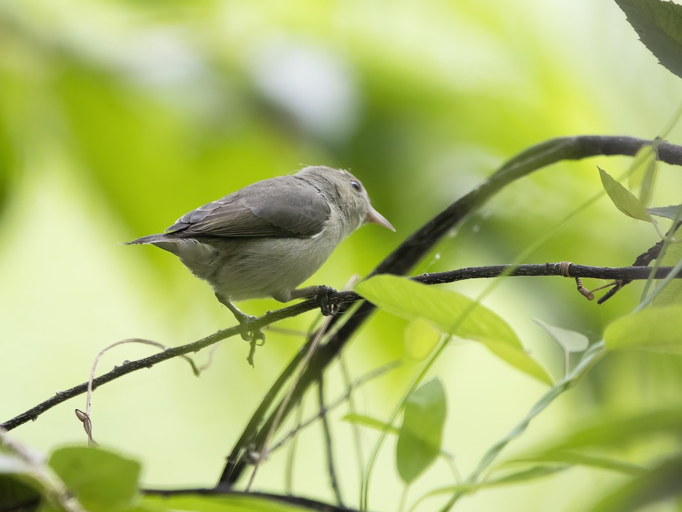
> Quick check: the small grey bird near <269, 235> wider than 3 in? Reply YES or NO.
NO.
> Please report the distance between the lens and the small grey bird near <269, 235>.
302 mm.
